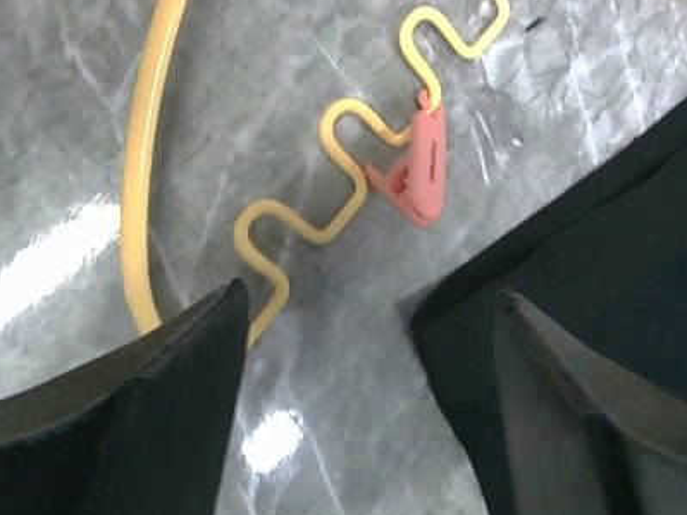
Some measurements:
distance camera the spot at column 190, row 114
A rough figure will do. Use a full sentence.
Relative to the camera, the spot at column 190, row 114 sits at a depth of 0.24m.
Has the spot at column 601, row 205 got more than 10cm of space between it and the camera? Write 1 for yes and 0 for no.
1
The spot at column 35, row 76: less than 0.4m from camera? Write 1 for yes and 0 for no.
1
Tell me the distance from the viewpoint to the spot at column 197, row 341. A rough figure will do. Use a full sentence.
The distance from the camera to the spot at column 197, row 341 is 0.11m.
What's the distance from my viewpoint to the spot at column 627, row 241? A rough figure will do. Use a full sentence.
The depth of the spot at column 627, row 241 is 0.28m.
